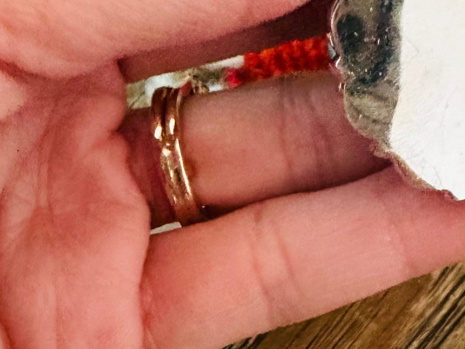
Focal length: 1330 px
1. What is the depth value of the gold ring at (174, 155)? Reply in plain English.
From the lens, the gold ring at (174, 155) is about 0.173m away.
